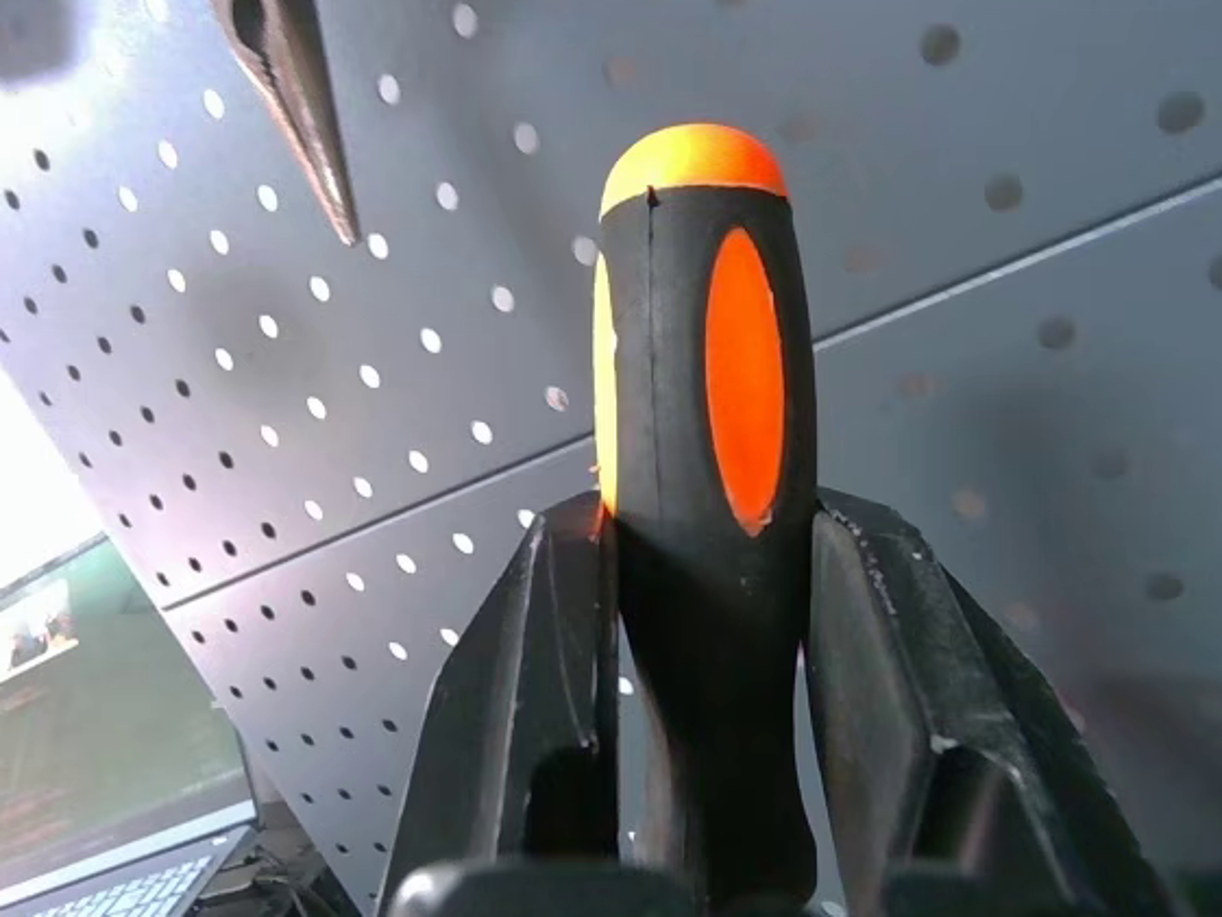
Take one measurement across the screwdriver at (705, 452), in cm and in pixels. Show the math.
True span ≈ 8.3 cm
Opposite edges: (699, 124), (715, 911)
Apparent span = √((715 − 699)² + (911 − 124)²) = 787 px
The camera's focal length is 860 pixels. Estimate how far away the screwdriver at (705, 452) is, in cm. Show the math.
Depth = focal length × true span / apparent span = 860 × 8.3 / 787 = 9.1 cm
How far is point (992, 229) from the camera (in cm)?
16.5
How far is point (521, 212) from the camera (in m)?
0.195
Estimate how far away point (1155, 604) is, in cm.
18.7
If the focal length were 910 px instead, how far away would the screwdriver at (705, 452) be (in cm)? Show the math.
Depth = focal length × true span / apparent span = 910 × 8.3 / 787 = 9.6 cm
